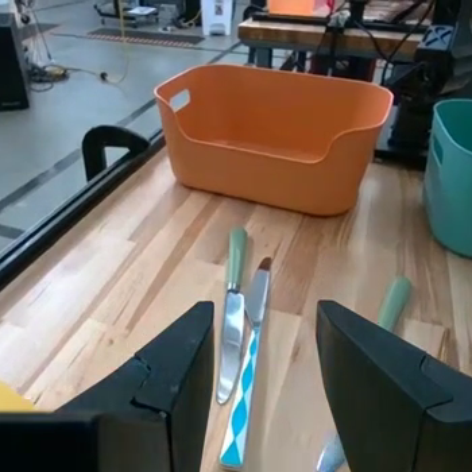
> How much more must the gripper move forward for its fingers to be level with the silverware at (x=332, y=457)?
Roughly 13cm ahead of the tips.
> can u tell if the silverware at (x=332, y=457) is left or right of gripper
The answer is right.
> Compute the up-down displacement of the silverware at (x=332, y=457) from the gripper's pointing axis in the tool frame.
Shift 18cm down to line up.
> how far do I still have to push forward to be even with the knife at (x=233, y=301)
Around 27cm to go.
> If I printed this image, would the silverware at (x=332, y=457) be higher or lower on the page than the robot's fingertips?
The silverware at (x=332, y=457) is lower in the image.
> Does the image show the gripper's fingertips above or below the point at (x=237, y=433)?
The gripper's fingertips appear above the point at (x=237, y=433) in the image.
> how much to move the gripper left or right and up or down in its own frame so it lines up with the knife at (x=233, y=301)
It's 1cm left and 13cm down.
